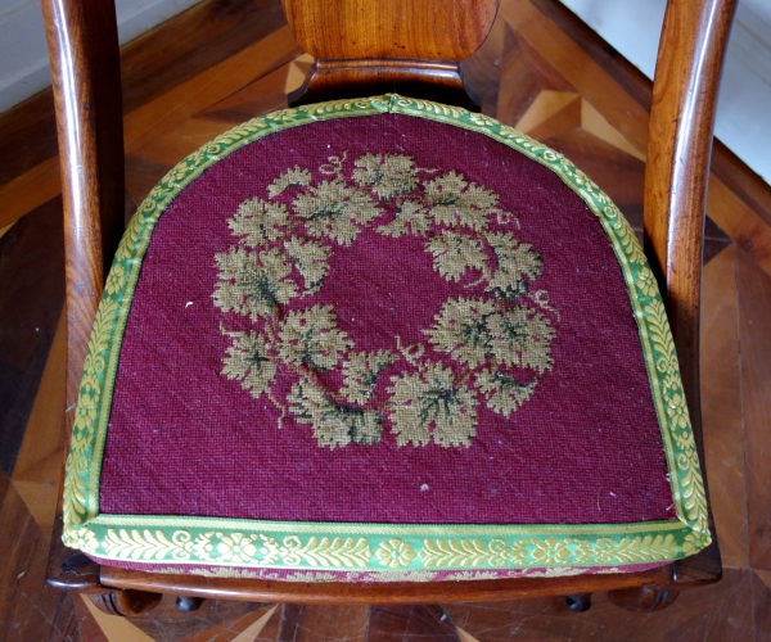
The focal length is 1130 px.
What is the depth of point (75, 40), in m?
0.804
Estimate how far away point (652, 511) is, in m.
0.794
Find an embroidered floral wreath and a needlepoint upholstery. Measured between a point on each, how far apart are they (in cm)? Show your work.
Embroidered floral wreath: pixel (321, 347), depth ≈ 82.7 cm
Needlepoint upholstery: pixel (383, 362), depth ≈ 82.3 cm
Gap in the image plane ≈ 4.6 cm
Depth gap = 82.7 − 82.3 = 0.4 cm
Distance = √(gap in the image plane² + depth gap²) = √(4.6² + 0.4²) = 4.6 cm
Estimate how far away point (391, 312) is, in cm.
84.1
